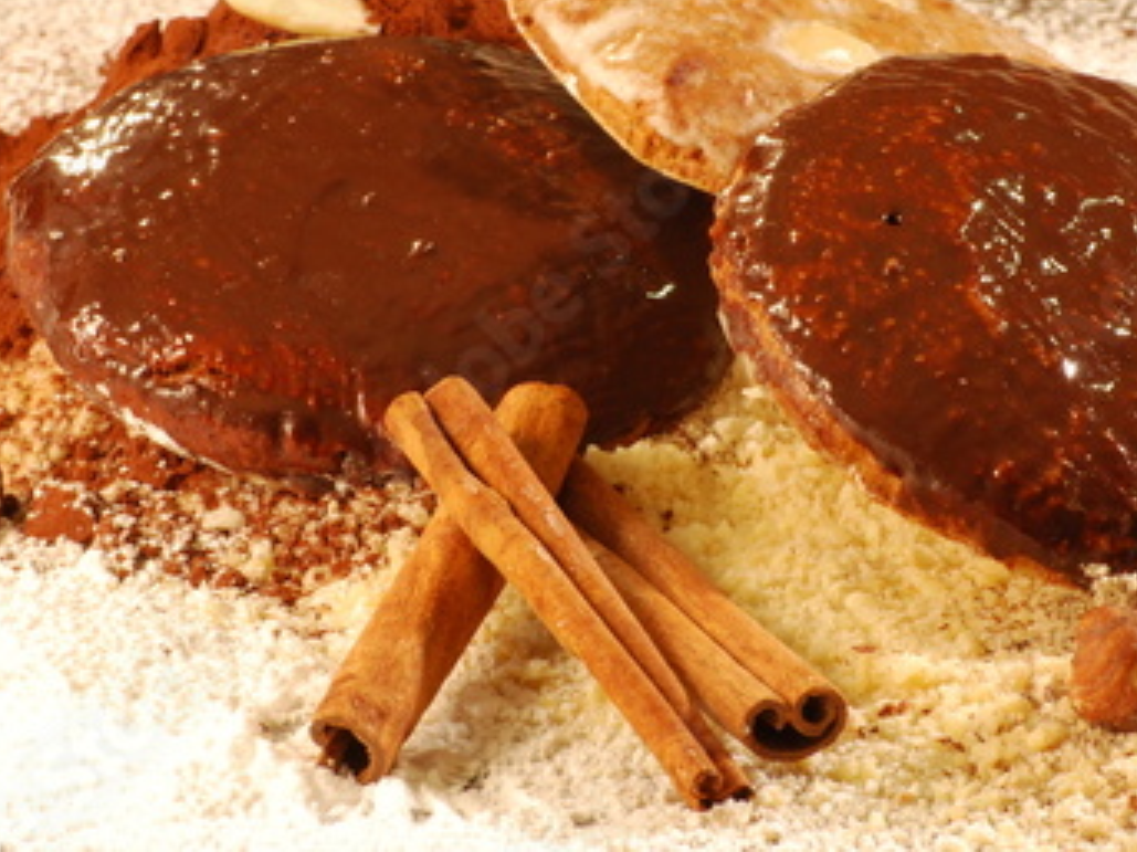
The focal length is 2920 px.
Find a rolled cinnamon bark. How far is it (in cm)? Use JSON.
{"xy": [432, 605], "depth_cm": 34.3}
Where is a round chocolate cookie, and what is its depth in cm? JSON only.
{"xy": [356, 250], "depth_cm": 38.0}
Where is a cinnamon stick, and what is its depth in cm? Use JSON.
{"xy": [558, 601], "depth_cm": 33.7}
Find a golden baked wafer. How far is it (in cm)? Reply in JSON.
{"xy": [717, 24], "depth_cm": 39.5}
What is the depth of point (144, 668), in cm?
34.8
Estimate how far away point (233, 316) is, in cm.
37.4
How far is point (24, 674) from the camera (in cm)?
34.6
